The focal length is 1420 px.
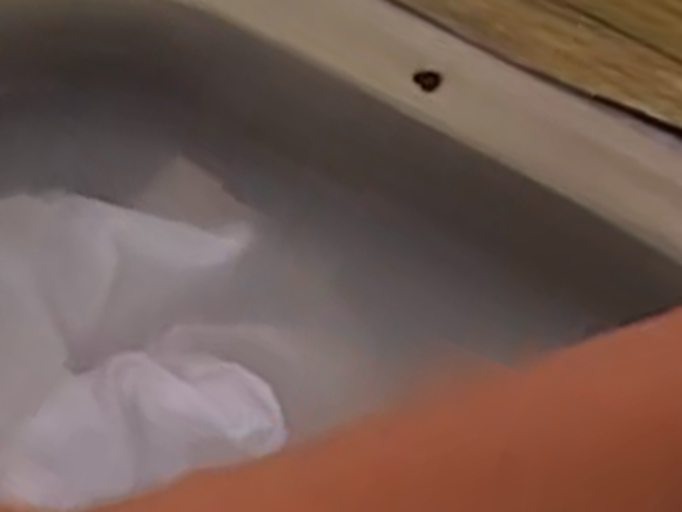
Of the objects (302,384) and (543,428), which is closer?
(543,428)

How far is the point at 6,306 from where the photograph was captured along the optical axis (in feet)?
1.55

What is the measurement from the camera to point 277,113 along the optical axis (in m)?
0.48

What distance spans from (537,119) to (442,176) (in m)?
0.04

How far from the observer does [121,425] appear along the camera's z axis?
0.45 meters

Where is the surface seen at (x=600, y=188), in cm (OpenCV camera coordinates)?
(7.9, -2.1, 44.0)

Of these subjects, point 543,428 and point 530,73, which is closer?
point 543,428

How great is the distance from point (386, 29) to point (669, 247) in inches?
4.28

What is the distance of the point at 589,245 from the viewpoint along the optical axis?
45.2 centimetres

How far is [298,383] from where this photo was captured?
458 millimetres

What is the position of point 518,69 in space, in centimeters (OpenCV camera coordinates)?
(5.5, -5.8, 44.7)

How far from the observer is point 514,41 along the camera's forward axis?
452mm

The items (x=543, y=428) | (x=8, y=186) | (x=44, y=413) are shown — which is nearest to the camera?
(x=543, y=428)

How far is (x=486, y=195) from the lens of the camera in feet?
1.50

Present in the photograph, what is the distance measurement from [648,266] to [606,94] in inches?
2.16

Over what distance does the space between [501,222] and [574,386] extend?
18.6 cm

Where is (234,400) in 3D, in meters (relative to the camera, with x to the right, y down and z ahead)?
(-0.034, 0.046, 0.452)

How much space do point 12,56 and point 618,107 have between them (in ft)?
0.65

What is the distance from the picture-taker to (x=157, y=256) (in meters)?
0.47

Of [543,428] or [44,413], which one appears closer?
[543,428]

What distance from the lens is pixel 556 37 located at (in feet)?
1.50

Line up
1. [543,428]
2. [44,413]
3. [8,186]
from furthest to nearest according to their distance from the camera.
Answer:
[8,186] → [44,413] → [543,428]
